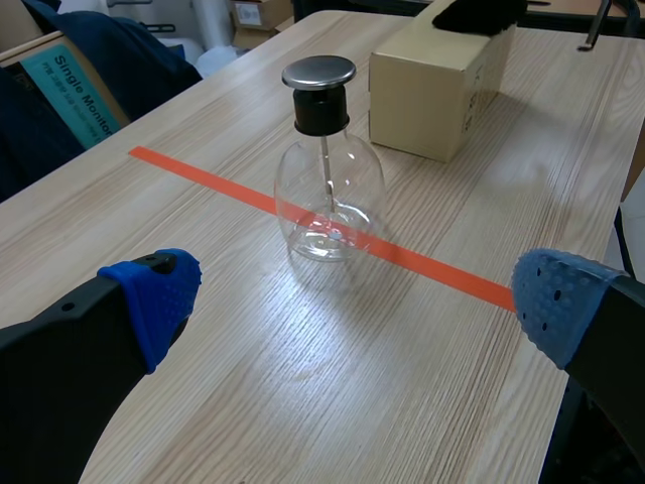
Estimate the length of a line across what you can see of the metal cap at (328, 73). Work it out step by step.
Actual size ≈ 4.8 cm
Opposite edges: (282, 73), (355, 73)
Apparent size = 355 - 282 = 73 px
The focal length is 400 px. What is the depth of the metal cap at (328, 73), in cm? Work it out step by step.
Distance = focal length · actual size / apparent size = 400 · 4.8 / 73 = 26.3 cm
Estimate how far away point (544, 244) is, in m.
0.338
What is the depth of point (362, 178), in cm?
30.7
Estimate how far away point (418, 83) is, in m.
0.382
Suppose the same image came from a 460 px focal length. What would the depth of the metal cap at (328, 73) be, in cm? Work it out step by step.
Distance = focal length · actual size / apparent size = 460 · 4.8 / 73 = 30.2 cm
